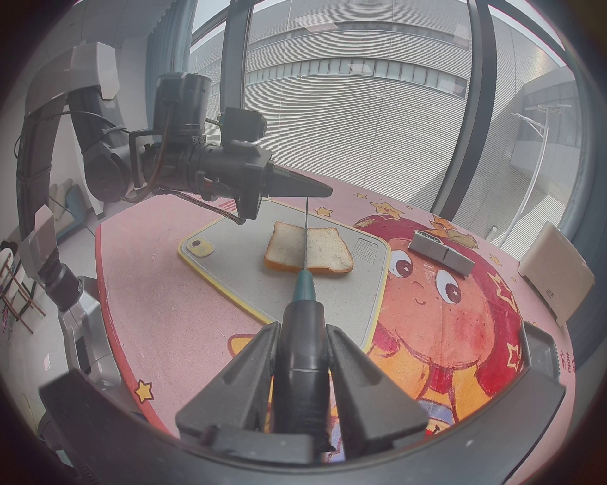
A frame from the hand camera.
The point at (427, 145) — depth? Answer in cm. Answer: 58.1 centimetres.
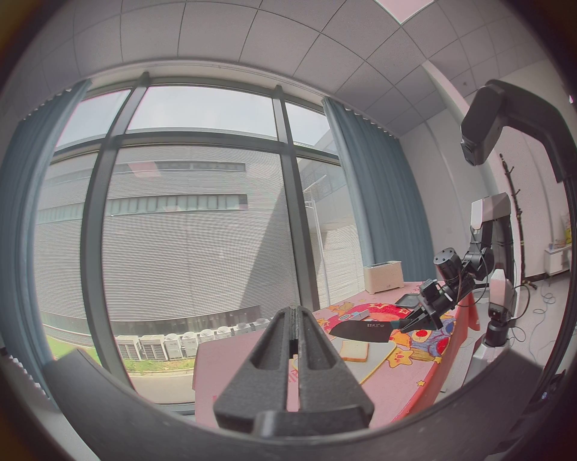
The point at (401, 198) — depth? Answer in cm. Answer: 178.1 centimetres.
